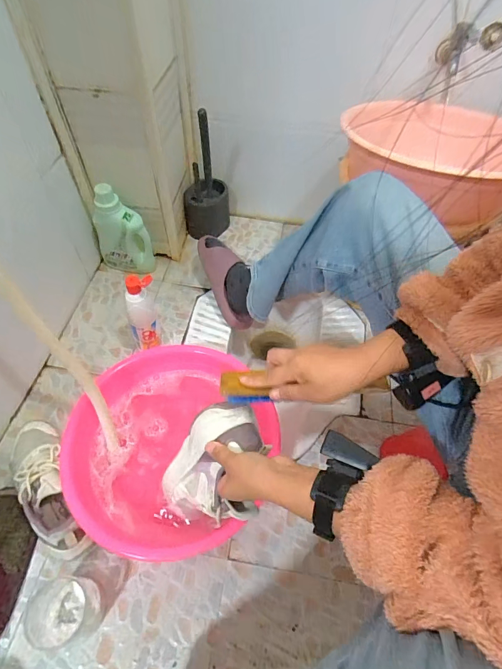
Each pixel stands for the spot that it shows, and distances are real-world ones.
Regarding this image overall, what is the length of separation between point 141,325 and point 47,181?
0.417 m

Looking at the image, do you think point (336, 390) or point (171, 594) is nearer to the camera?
point (336, 390)

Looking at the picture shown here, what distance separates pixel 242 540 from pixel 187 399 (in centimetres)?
27.6

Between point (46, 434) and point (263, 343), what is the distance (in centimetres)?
62.6

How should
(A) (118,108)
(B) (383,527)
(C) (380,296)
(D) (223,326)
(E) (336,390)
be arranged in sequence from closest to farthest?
(B) (383,527), (E) (336,390), (C) (380,296), (A) (118,108), (D) (223,326)

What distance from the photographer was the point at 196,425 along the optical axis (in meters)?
0.496

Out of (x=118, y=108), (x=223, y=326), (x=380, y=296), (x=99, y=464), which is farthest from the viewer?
(x=223, y=326)

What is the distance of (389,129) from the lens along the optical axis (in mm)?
793

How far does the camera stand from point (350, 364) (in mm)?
409

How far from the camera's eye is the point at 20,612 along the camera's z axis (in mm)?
550

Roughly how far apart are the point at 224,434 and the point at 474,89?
875 millimetres

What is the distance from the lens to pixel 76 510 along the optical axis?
1.742 ft

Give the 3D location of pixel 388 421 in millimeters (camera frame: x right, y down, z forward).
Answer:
(293, 186, 763)

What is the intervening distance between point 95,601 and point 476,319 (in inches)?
24.76

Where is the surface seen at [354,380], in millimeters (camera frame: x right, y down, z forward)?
(116, 52, 402)

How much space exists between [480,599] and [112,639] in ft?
1.792

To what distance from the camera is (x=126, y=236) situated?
34.08 inches

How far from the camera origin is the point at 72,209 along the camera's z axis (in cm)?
87.9

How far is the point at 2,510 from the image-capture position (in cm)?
60.9

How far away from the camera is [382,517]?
29.8cm

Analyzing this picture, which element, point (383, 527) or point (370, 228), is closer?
point (383, 527)

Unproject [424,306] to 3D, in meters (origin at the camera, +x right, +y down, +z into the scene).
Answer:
(0.179, -0.028, 0.370)

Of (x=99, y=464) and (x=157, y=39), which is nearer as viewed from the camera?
(x=99, y=464)
